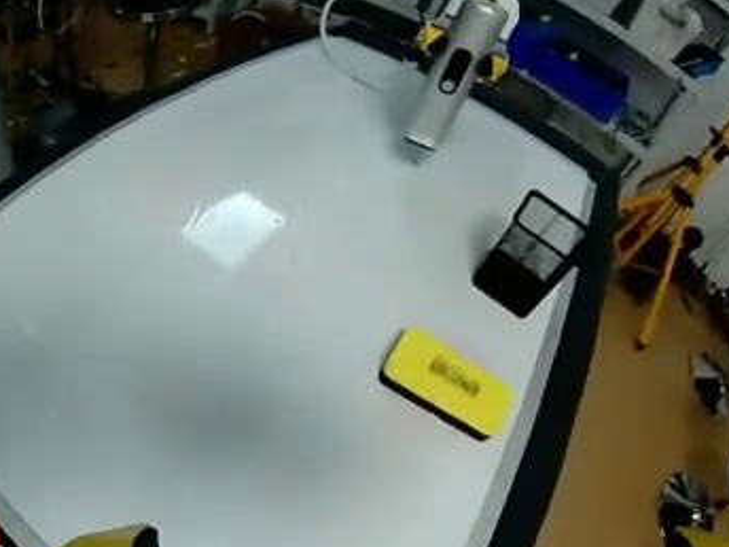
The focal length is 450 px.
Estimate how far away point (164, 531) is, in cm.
24.9
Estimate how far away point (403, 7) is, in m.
1.717
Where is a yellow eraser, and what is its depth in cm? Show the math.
Position in the image: (422, 369)
Edge pixels: (392, 350), (507, 421)
Apparent size = √((507 − 392)² + (421 − 350)²) = 135 px
True size ≈ 11.3 cm
Depth = focal length × true size ÷ apparent size = 450 × 11.3 ÷ 135 = 37.7 cm
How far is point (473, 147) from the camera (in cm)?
63.1
